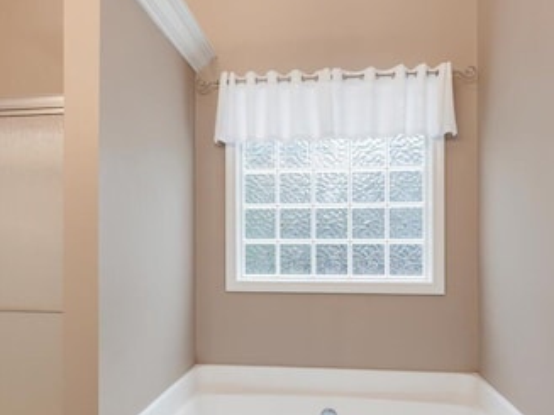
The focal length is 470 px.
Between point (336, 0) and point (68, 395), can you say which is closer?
point (68, 395)

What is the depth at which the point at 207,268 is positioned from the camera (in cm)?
252

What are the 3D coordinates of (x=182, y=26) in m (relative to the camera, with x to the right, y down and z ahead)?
(-0.42, -0.80, 2.16)

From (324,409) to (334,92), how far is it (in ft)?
5.16

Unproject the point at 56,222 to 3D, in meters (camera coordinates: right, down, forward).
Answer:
(-0.90, 0.07, 1.91)

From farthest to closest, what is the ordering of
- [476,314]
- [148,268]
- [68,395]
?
[476,314] → [148,268] → [68,395]

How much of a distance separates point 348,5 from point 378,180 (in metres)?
0.91

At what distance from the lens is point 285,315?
8.09 ft

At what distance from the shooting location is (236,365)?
2458 millimetres

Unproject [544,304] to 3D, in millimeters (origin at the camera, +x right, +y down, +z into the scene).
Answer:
(916, 334, 1622)

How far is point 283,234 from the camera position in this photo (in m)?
2.56

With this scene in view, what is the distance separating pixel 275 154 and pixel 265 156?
6 cm

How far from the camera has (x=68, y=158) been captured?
1.52m

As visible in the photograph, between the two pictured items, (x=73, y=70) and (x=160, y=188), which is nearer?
(x=73, y=70)

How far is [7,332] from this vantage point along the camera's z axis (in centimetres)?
192

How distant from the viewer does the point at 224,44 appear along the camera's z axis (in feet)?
8.46

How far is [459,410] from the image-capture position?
219cm

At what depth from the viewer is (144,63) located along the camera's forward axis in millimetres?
1892

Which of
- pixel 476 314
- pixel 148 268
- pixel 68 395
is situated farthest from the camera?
pixel 476 314

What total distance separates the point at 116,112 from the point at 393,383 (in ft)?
5.97

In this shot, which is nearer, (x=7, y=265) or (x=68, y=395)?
(x=68, y=395)

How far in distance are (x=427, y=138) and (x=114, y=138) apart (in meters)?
1.58

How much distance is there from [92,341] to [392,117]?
1687 millimetres
